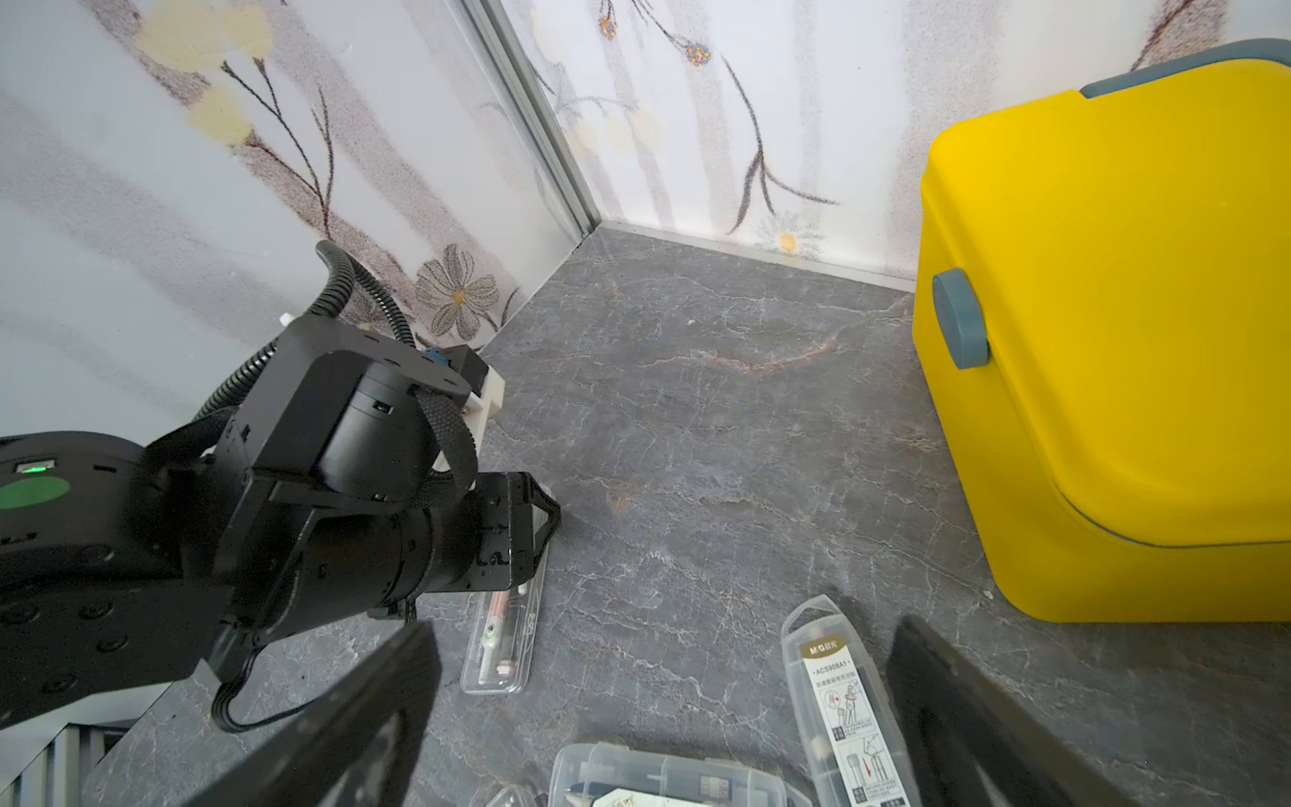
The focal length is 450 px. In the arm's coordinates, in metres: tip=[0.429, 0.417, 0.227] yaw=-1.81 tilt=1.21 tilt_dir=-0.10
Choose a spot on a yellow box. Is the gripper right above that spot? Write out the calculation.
Yellow box: at (1109, 197)
Going straight down, the gripper lands at: (791, 756)
Error right in the image ≈ 0.184 m
Error up in the image ≈ 0.162 m
Image right, in the arm's axes = (cos(yaw), sin(yaw)) = (cos(-1.81), sin(-1.81)) = (-0.237, -0.972)
Image up, in the arm's axes = (-sin(yaw), cos(yaw)) = (0.972, -0.237)
Move = error right × image right + error up × image up = 0.184 × (-0.237, -0.972) + 0.162 × (0.972, -0.237) = (0.114, -0.217) m
Target = tip + move = (0.429, 0.417) + (0.114, -0.217) = (0.543, 0.200) m
Distance to move = √(0.114² + (-0.217)²) = 0.245 m
Lined up (within 0.02 m)? 0.245 ≥ 0.02, so no
